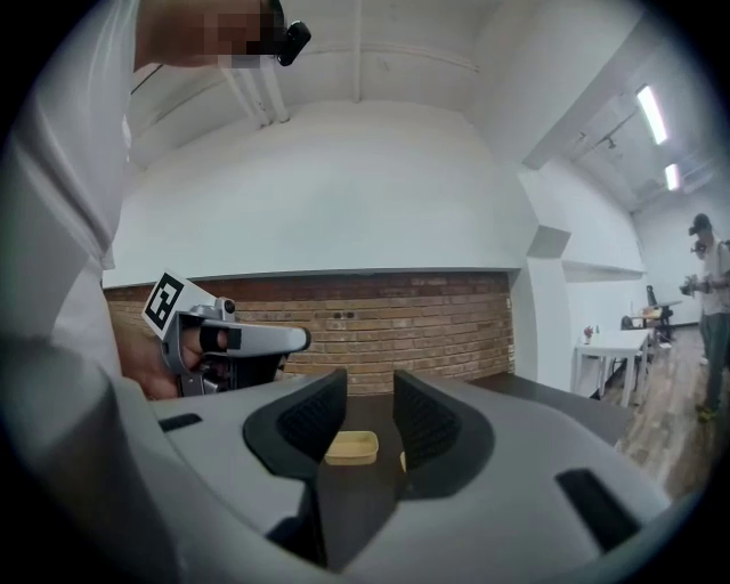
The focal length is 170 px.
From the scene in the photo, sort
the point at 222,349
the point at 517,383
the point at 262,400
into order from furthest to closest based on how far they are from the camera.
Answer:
the point at 517,383 → the point at 222,349 → the point at 262,400

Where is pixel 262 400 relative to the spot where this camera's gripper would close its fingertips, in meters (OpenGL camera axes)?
(-0.034, 0.010, 0.055)

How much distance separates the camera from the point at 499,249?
35.13 inches

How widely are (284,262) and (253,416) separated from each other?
89.1cm

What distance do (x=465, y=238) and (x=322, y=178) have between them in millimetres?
920

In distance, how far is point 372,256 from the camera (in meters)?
0.848

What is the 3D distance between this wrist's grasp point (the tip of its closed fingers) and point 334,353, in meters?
0.853

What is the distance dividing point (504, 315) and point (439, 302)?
0.490m

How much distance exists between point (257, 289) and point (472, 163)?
68.28 inches

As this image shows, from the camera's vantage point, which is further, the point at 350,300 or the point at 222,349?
the point at 350,300

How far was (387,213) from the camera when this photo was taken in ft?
2.946

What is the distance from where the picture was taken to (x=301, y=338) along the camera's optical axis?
163 mm

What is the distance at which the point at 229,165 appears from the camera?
940 millimetres

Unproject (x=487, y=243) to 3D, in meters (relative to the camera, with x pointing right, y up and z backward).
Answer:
(0.691, 0.250, -0.896)

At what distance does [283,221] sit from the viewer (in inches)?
33.92

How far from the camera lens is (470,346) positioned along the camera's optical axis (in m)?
0.916

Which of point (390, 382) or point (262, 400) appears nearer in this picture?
point (262, 400)

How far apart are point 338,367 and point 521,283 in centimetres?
121.4

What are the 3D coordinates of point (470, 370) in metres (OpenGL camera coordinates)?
(0.593, -0.504, -0.886)

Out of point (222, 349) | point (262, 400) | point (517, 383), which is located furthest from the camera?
point (517, 383)

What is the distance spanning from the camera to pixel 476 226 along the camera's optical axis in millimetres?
914

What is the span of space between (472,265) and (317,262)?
824mm

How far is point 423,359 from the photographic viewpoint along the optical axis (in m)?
0.892

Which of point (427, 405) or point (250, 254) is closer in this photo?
point (427, 405)

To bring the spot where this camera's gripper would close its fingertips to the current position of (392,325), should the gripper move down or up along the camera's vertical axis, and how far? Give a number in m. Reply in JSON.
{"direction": "down", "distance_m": 0.166}

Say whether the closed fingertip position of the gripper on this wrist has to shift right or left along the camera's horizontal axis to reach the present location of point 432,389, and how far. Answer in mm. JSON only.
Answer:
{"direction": "right", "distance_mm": 37}

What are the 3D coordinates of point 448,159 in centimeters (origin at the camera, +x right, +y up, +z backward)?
(56.3, 91.7, -102.3)
